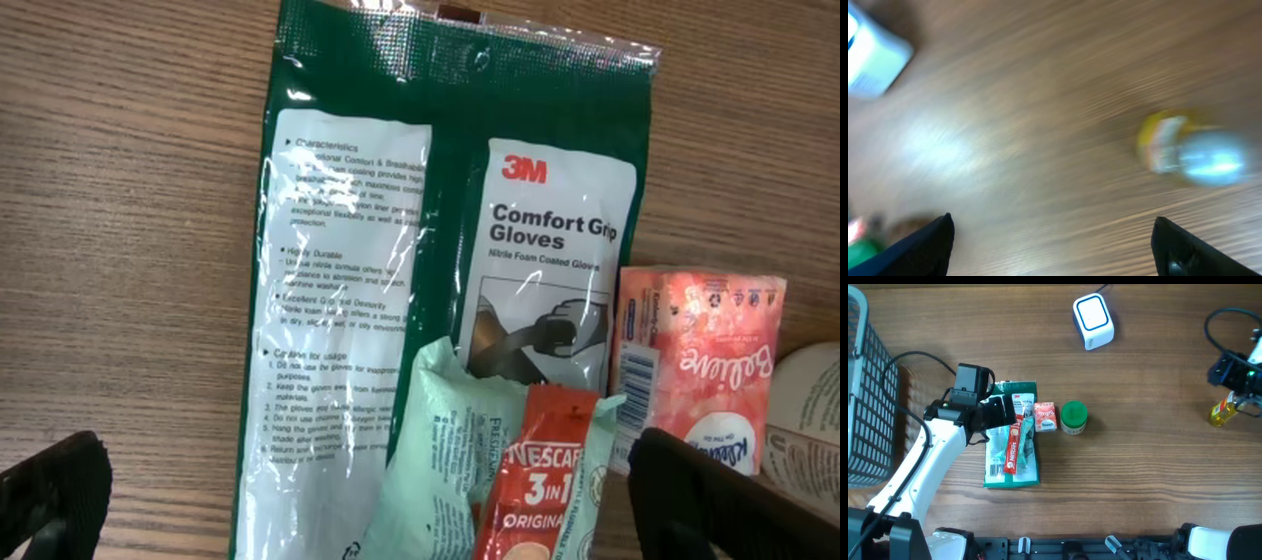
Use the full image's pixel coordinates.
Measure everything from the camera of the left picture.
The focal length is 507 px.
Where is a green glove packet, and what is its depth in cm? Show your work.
Position in the image: (339, 280)
Edges: (252, 272), (611, 313)
Size in pixels = sqrt((611 - 252)^2 + (313 - 272)^2) = 361 px
Real size ≈ 12.5 cm
Distance = focal length * real size / size in pixels = 507 * 12.5 / 361 = 17.6 cm
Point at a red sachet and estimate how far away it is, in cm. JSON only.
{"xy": [536, 483], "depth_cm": 13.1}
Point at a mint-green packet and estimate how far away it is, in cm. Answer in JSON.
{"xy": [442, 451], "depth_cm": 13.9}
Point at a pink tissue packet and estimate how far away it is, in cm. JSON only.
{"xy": [698, 366], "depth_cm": 16.6}
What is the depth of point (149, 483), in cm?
17.6
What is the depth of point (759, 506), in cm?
6.8
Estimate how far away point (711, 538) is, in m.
0.07
